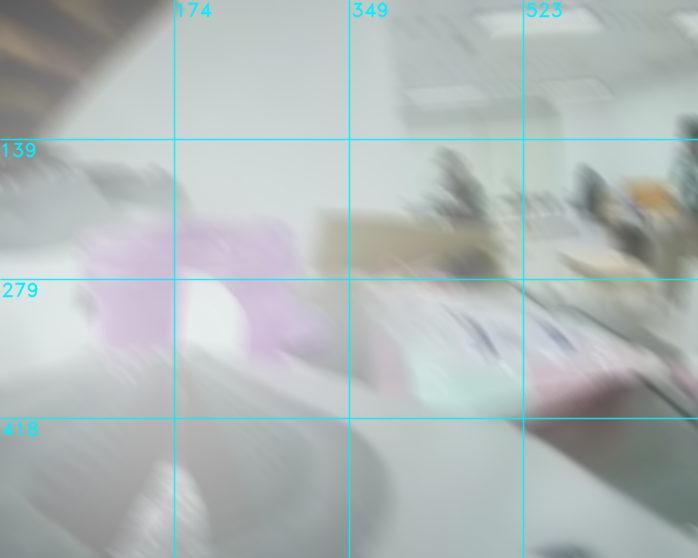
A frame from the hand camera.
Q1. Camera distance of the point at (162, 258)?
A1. 18.3 centimetres.

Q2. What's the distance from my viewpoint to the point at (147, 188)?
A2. 101.9 centimetres.

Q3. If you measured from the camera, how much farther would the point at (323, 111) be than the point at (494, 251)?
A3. 34.9 centimetres.

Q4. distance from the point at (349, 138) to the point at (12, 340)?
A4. 148.8 centimetres.

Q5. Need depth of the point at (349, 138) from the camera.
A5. 157.7 centimetres.

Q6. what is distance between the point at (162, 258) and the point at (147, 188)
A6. 102.4 centimetres.

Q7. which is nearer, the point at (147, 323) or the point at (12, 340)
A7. The point at (147, 323).

